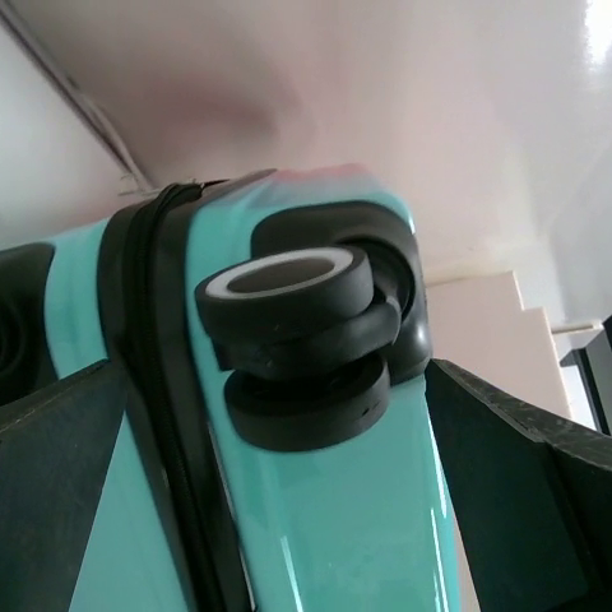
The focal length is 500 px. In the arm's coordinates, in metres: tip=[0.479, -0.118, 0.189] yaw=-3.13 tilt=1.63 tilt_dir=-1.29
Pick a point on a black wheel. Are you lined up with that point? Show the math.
Black wheel: at (314, 413)
Spot straight below the gripper: (274, 367)
Gap right in the image: about 0.012 m
Gap up in the image: about -0.011 m
Image right, in the arm's axes = (cos(yaw), sin(yaw)) = (cos(-3.13), sin(-3.13)) = (-1.000, -0.012)
Image up, in the arm's axes = (-sin(yaw), cos(yaw)) = (0.012, -1.000)
Move = gap right * image right + gap up * image up = 0.012 * (-1.000, -0.012) + (-0.011) * (0.012, -1.000) = (-0.012, 0.011) m
Goal = tip + move = (0.479, -0.118) + (-0.012, 0.011) = (0.467, -0.107) m
Length of the move = sqrt((-0.012)^2 + 0.011^2) = 0.016 m
Lined up (within 0.02 m)? 0.016 < 0.02, so yes
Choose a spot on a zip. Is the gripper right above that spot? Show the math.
Zip: at (144, 226)
Spot straight below the gripper: (274, 367)
Gap right in the image: about -0.016 m
Gap up in the image: about 0.089 m
Image right, in the arm's axes = (cos(yaw), sin(yaw)) = (cos(-3.13), sin(-3.13)) = (-1.000, -0.012)
Image up, in the arm's axes = (-sin(yaw), cos(yaw)) = (0.012, -1.000)
Move = gap right * image right + gap up * image up = -0.016 * (-1.000, -0.012) + 0.089 * (0.012, -1.000) = (0.017, -0.089) m
Goal = tip + move = (0.479, -0.118) + (0.017, -0.089) = (0.496, -0.207) m
Length of the move = sqrt(0.017^2 + (-0.089)^2) = 0.091 m
Lined up (within 0.02 m)? 0.091 >= 0.02, so no
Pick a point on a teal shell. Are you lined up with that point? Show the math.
Teal shell: at (346, 523)
Spot straight below the gripper: (274, 367)
Gap right in the image: about 0.099 m
Gap up in the image: about 0.008 m, after correcting for the viewing angle (in raw pixels, the point is below the landing spot)
Image right, in the arm's axes = (cos(yaw), sin(yaw)) = (cos(-3.13), sin(-3.13)) = (-1.000, -0.012)
Image up, in the arm's axes = (-sin(yaw), cos(yaw)) = (0.012, -1.000)
Move = gap right * image right + gap up * image up = 0.099 * (-1.000, -0.012) + 0.008 * (0.012, -1.000) = (-0.099, -0.009) m
Goal = tip + move = (0.479, -0.118) + (-0.099, -0.009) = (0.380, -0.127) m
Length of the move = sqrt((-0.099)^2 + (-0.009)^2) = 0.099 m
Lined up (within 0.02 m)? 0.099 >= 0.02, so no
